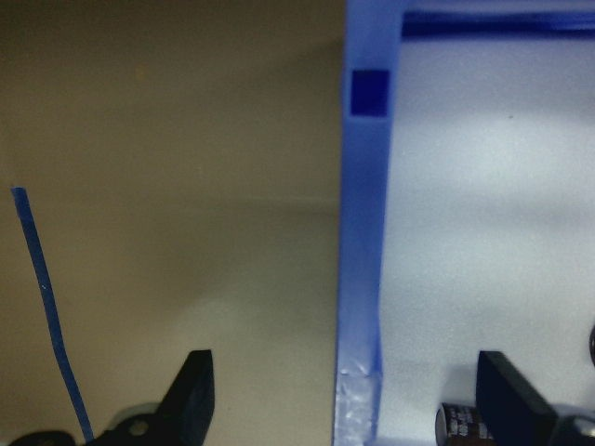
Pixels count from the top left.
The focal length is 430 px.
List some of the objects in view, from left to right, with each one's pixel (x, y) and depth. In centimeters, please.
1. blue tape strip: [24, 212], 27.8 cm
2. blue plastic frame: [376, 29], 9.1 cm
3. blue tape strip: [416, 23], 20.0 cm
4. black cylindrical battery: [456, 425], 25.1 cm

